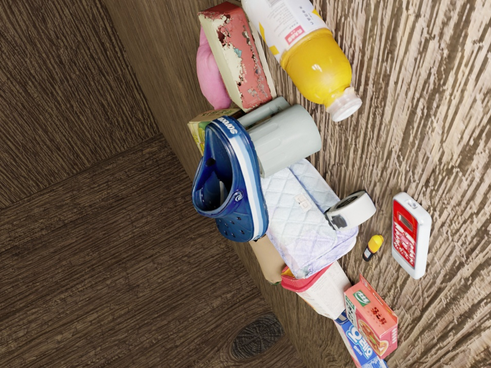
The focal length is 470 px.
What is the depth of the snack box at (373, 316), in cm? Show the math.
Edge pixels: (348, 288), (396, 348)
True span across the view ~ 14.5 cm
Span in the image = sqrt((396 - 348)**2 + (348 - 288)**2) = 77 px
Depth = focal length * true span / span in the image = 470 * 14.5 / 77 = 88.5 cm
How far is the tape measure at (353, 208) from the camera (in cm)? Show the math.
Edge pixels: (330, 224), (371, 199)
True span across the view ~ 6.8 cm
Span in the image = sqrt((371 - 330)**2 + (224 - 199)**2) = 48 px
Depth = focal length * true span / span in the image = 470 * 6.8 / 48 = 66.6 cm
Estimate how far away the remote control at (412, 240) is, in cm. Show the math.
Edge pixels: (413, 198), (410, 276)
True span across the view ~ 9.8 cm
Span in the image = sqrt((413 - 410)**2 + (276 - 198)**2) = 78 px
Depth = focal length * true span / span in the image = 470 * 9.8 / 78 = 59.1 cm
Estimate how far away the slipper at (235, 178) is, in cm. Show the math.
Edge pixels: (214, 119), (236, 242)
True span across the view ~ 18.5 cm
Span in the image = sqrt((236 - 214)**2 + (242 - 119)**2) = 125 px
Depth = focal length * true span / span in the image = 470 * 18.5 / 125 = 69.6 cm
